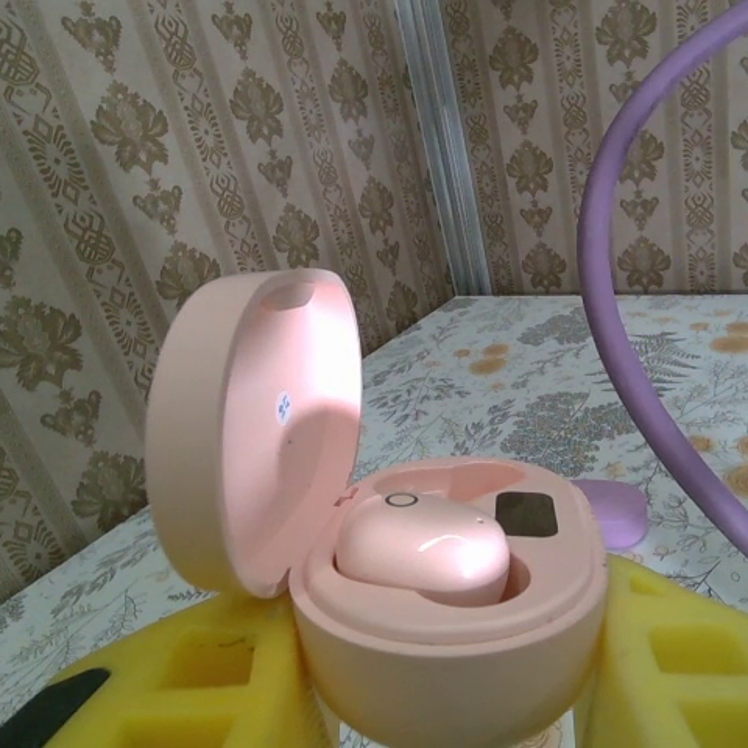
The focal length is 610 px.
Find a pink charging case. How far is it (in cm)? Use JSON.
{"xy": [257, 385], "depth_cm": 8.3}
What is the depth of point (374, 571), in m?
0.069
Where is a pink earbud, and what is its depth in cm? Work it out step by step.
Pixel: (433, 546)
Edge pixels: (342, 524), (508, 567)
Apparent size = √((508 − 342)² + (567 − 524)²) = 171 px
Physical size ≈ 2.1 cm
Distance from the camera = focal length × physical size ÷ apparent size = 610 × 2.1 ÷ 171 = 7.5 cm
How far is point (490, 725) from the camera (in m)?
0.062
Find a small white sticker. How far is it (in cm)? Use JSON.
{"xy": [285, 398], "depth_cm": 9.1}
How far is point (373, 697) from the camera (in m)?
0.062
